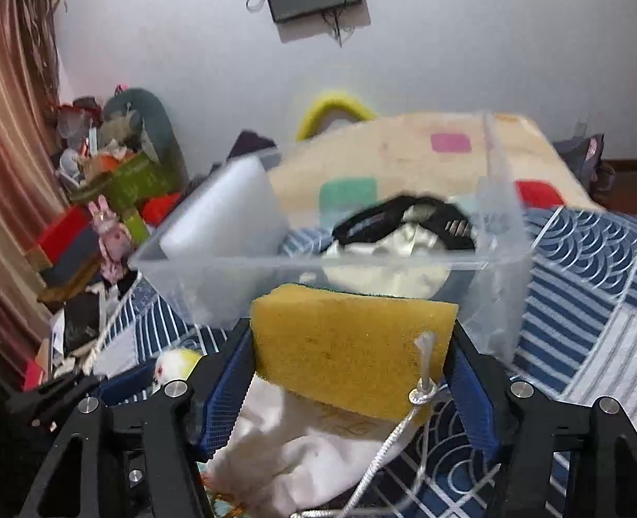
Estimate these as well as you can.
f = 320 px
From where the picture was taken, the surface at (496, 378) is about 7.5 cm away.
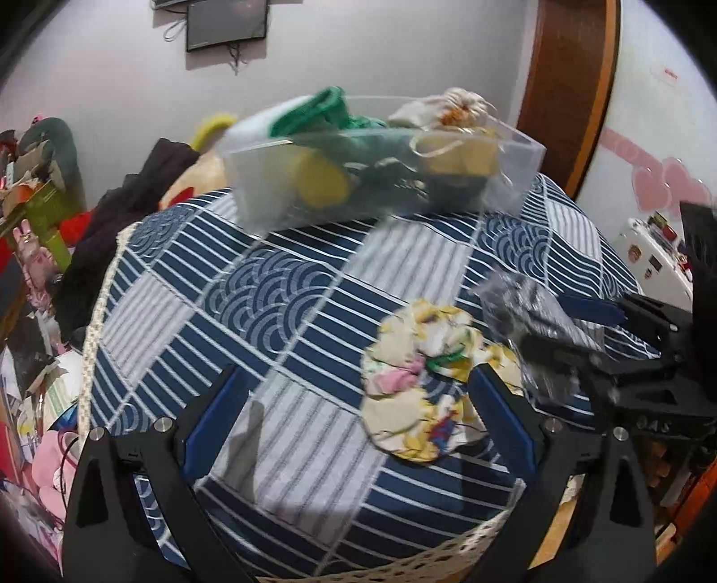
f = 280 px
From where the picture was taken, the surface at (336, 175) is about 17.4 cm away.
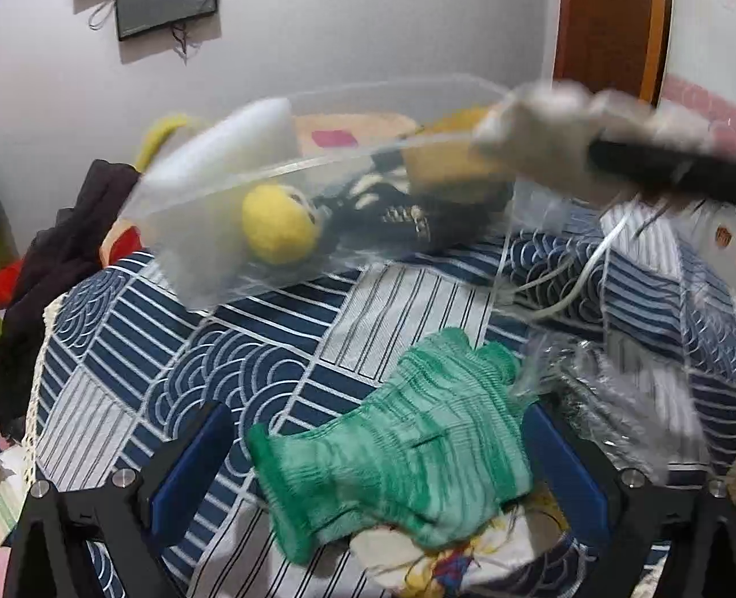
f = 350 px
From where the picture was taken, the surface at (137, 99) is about 98.7 cm away.
